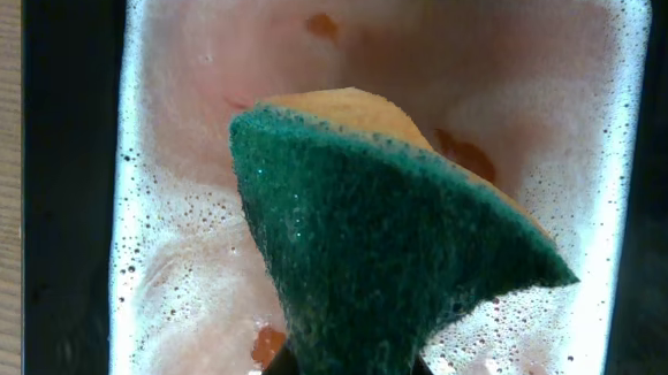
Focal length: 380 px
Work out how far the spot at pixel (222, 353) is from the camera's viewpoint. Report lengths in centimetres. 14.2 centimetres
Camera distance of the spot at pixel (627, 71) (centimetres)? 11.3 centimetres
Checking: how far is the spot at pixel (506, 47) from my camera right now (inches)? 4.7 inches
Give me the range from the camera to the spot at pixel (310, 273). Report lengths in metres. 0.065 metres
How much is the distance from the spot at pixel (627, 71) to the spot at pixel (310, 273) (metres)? 0.119 metres
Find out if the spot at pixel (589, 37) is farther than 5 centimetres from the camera Yes
